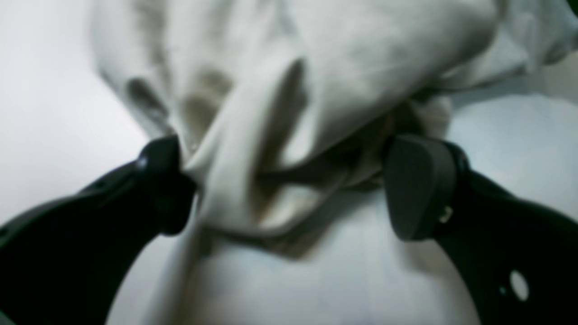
<question>What's the camera depth reading for the point at (315, 65)? Tell me briefly.</question>
<answer>Roughly 73 mm.</answer>
<question>Estimate the distance that separates the point at (21, 184) and the point at (560, 86). Tell me briefly.</question>
<answer>Around 318 mm.</answer>
<question>I want to know how far the point at (72, 50) is from the point at (118, 114). Tell me briefly.</question>
<answer>Approximately 43 mm.</answer>
<question>Is the point at (310, 193) located more distant from the camera compared to the point at (72, 50)? True or false?</question>
<answer>false</answer>
<question>Range to the point at (548, 187)? Tell me briefly.</question>
<answer>Approximately 144 mm.</answer>
<question>Can you tell how far the point at (118, 114) is from the camera? Answer in a sentence.</question>
<answer>I'd estimate 122 mm.</answer>
<question>Estimate the distance between the camera and the point at (560, 86). Tell me briefly.</question>
<answer>Depth: 167 mm.</answer>
